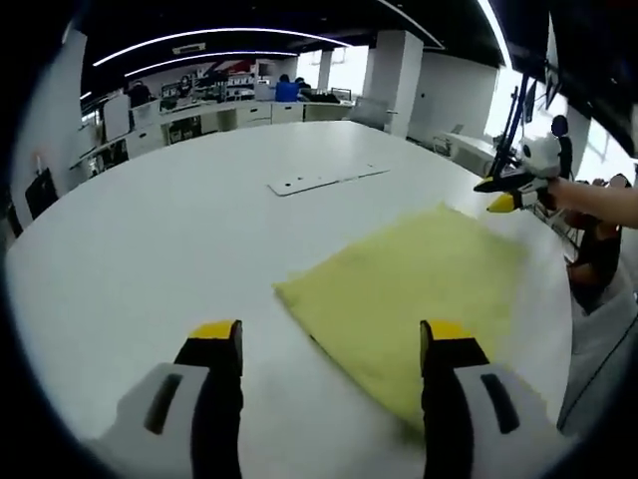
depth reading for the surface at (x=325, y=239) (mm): 272
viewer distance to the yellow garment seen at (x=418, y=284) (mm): 222
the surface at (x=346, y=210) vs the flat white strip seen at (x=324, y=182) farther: flat white strip seen at (x=324, y=182)
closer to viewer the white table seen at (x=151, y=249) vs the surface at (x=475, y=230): white table seen at (x=151, y=249)
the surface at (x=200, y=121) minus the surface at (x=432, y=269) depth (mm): 3088
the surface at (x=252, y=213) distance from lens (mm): 302
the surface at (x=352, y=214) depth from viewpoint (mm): 323
